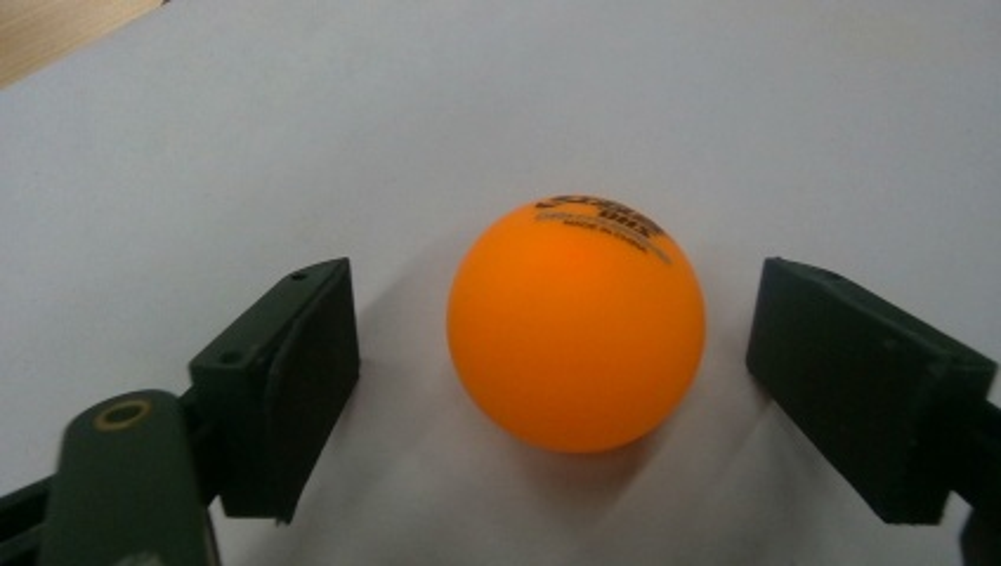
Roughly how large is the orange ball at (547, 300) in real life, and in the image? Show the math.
Real size ≈ 3.8 cm
Edge pixels: (475, 243), (676, 404)
Size in the image = sqrt((676 - 475)^2 + (404 - 243)^2) = 258 px
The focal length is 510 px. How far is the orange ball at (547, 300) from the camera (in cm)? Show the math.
Distance = focal length * real size / size in the image = 510 * 3.8 / 258 = 7.5 cm
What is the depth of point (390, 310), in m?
0.108
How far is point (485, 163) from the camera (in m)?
0.125
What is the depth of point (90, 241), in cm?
11.7
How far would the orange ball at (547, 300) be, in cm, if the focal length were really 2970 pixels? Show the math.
Distance = focal length * real size / size in the image = 2970 * 3.8 / 258 = 43.7 cm
